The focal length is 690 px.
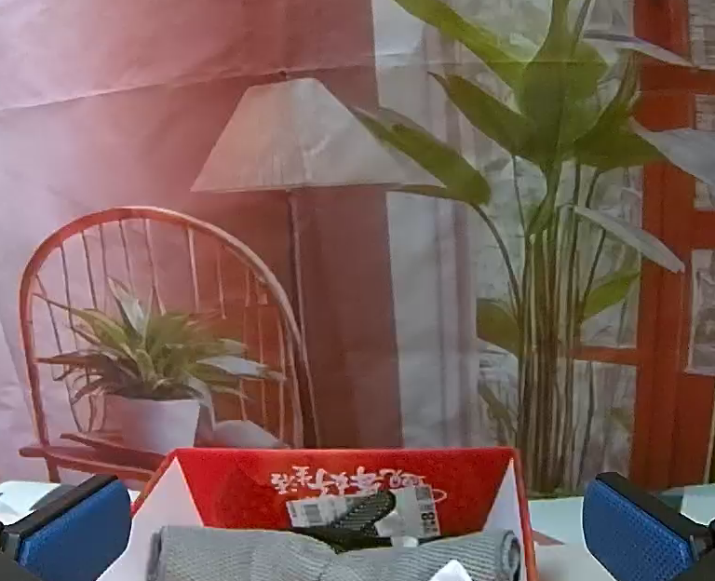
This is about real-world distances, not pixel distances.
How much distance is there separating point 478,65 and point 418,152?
12.2cm

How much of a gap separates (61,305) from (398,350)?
47.9cm

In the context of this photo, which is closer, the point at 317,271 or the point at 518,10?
the point at 518,10

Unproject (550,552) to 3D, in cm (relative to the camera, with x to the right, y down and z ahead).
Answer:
(19.5, 26.4, 65.1)

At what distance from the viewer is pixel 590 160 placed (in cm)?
75.6

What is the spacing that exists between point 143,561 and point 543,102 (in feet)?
2.044

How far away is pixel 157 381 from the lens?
3.068 feet

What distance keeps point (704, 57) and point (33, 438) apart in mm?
1087

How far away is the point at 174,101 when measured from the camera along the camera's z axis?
0.815 meters

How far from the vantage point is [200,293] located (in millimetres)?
885

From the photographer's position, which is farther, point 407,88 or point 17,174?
point 17,174

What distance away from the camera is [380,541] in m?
0.589

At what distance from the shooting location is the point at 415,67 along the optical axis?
29.89 inches

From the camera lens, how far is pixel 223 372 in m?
0.913

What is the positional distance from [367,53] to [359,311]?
1.019 feet

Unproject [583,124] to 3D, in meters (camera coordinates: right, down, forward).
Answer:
(0.255, -0.190, 0.746)

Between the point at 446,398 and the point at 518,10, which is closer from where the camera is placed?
the point at 518,10

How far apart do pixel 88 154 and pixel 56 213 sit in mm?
100

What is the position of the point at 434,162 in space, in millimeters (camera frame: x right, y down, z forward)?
(88, -147, 790)

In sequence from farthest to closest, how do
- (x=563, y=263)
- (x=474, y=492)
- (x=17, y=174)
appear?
1. (x=17, y=174)
2. (x=563, y=263)
3. (x=474, y=492)

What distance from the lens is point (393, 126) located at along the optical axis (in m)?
0.784

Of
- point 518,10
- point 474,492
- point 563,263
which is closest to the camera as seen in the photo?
point 474,492

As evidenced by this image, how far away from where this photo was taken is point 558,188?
77.3 cm
